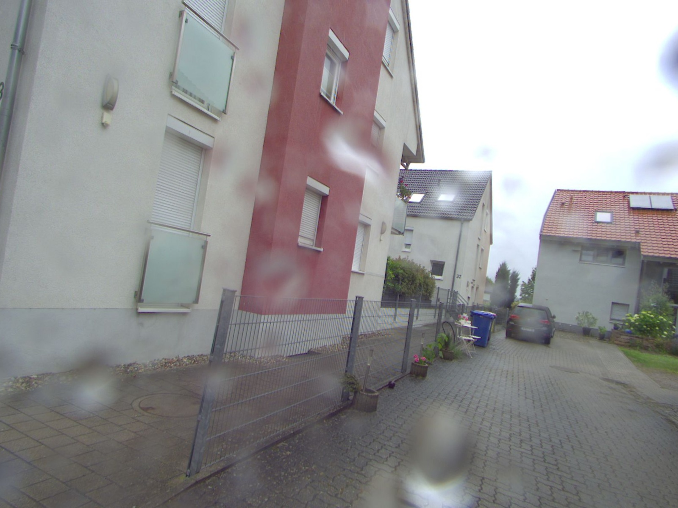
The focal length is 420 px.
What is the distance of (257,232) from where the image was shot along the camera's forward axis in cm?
734

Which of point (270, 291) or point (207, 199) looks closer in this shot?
point (207, 199)

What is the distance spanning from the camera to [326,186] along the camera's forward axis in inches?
336

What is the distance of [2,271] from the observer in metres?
4.16

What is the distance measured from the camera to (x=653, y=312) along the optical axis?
2065cm

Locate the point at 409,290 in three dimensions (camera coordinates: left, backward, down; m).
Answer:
(-2.74, -16.10, 1.36)

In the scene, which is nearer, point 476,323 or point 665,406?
point 665,406

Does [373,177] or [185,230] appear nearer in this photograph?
[185,230]

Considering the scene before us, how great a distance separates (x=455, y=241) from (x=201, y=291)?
20.9 metres

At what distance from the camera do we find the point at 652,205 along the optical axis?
1079 inches

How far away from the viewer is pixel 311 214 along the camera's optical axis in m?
8.47

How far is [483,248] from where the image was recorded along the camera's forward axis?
101 ft

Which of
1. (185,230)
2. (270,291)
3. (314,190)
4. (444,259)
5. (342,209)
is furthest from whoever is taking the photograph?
(444,259)

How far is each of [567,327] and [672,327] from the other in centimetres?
636

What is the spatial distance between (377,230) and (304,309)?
4.95 meters

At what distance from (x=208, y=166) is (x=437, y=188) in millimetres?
24327

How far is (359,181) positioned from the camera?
32.5 feet

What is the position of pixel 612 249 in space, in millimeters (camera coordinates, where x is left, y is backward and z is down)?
(-16842, -25736, -237)

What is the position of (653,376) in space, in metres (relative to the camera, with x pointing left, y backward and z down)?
(-9.74, -12.84, 3.65)

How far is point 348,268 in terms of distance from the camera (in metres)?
9.89

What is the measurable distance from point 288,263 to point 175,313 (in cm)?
226

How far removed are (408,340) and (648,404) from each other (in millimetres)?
5646

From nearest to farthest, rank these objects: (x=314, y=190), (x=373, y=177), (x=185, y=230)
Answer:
1. (x=185, y=230)
2. (x=314, y=190)
3. (x=373, y=177)
